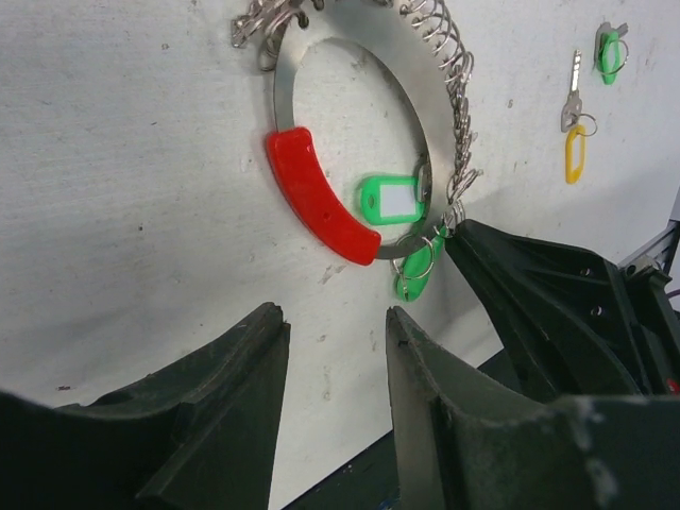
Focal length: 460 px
Q1. How far does pixel 72,232 lie from the point of view of this shot, in cm? No need to be exact. Answer in JSON.
A1. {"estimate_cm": 13}

Q2. The yellow key at 575,154 — depth, in cm? No need to be exact. Answer in JSON.
A2. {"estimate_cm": 35}

Q3. If I'm looking through this camera, how far away is the red segment at 317,197, in cm? No need to be exact. Answer in JSON.
A3. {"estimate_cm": 18}

Q4. From this vantage point, how far off is pixel 202,456, in cm? No need to be exact. Answer in JSON.
A4. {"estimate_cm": 7}

Q5. Let me know whether pixel 494,132 is farther from the camera than 60 centimeters. Answer in JSON.
A5. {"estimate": false}

Q6. Tell me whether pixel 400,409 is closer to the camera than pixel 487,293. Answer in JSON.
A6. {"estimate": true}

Q7. Now determine: pixel 360,111 or pixel 504,198, which is farther from the camera? Answer in JSON.
A7. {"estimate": "pixel 504,198"}

